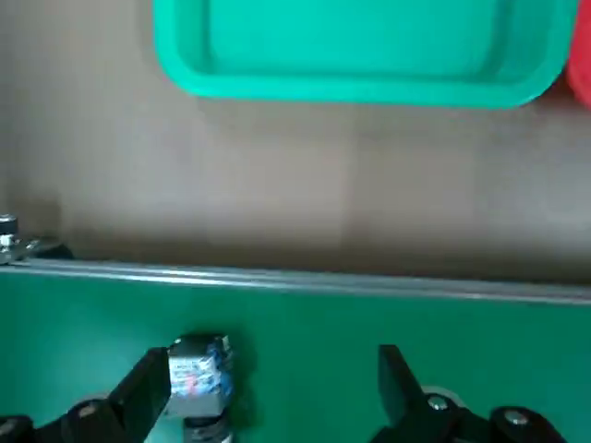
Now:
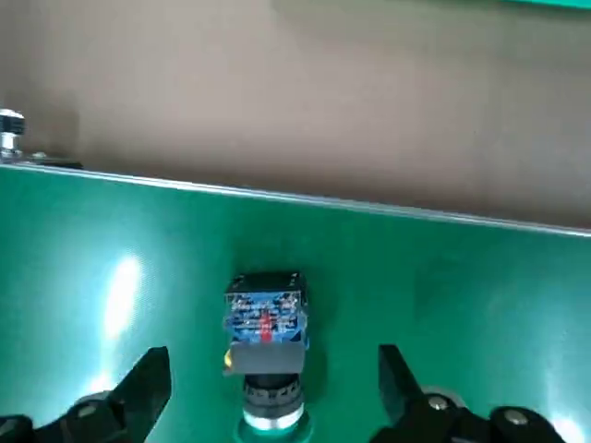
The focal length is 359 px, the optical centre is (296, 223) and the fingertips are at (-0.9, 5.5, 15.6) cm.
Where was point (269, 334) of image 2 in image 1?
[194, 388]
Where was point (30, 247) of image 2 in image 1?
[25, 331]
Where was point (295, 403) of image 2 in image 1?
[223, 435]
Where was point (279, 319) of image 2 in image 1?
[199, 378]
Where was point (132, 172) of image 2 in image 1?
[106, 252]
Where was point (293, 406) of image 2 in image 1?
[221, 436]
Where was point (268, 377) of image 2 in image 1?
[198, 419]
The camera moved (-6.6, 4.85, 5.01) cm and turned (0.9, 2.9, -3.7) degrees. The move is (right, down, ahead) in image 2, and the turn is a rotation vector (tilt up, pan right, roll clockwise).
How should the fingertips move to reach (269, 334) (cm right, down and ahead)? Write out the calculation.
Match in image 1: (194, 388)
Lens distortion: small
Without the rotation = (194, 388) rotated by (-0.9, -2.9, 3.7) degrees = (162, 390)
Parallax in x = 162 - 269 = -107 px
Pixels from centre = 162 - 296 = -134 px
Depth = (focal length * move right - pixels from centre * move ahead) / parallax = (359 * (-6.6) - (-134) * 5.01) / (-107) = (-2369.4 - (-671.34)) / (-107) = -1698.06 / (-107) = 15.9 cm
Right of the camera = (x - centre x) * depth / focal length = (269 - 296) * 15.9 / 359 = -1.2 cm
Down from the camera = (y - centre y) * depth / focal length = (334 - 223) * 15.9 / 359 = 4.9 cm
From the fingertips = (right, down, depth) - fingertips = (-1.2, 4.9, 15.9) - (-0.9, 5.5, 15.6) = (-0.3, -0.6, 0.3) cm
Between the fingers? yes
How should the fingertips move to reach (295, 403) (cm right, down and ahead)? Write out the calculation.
Match in image 1: (223, 435)
Lens distortion: small
Without the rotation = (223, 435) rotated by (-0.9, -2.9, 3.7) degrees = (189, 440)
Parallax in x = 189 - 295 = -106 px
Pixels from centre = 189 - 296 = -107 px
Depth = (focal length * move right - pixels from centre * move ahead) / parallax = (359 * (-6.6) - (-107) * 5.01) / (-106) = (-2369.4 - (-536.07)) / (-106) = -1833.33 / (-106) = 17.3 cm
Right of the camera = (x - centre x) * depth / focal length = (295 - 296) * 17.3 / 359 = 0.0 cm
Down from the camera = (y - centre y) * depth / focal length = (403 - 223) * 17.3 / 359 = 8.7 cm
From the fingertips = (right, down, depth) - fingertips = (0.0, 8.7, 17.3) - (-0.9, 5.5, 15.6) = (0.9, 3.2, 1.7) cm
Between the fingers? no
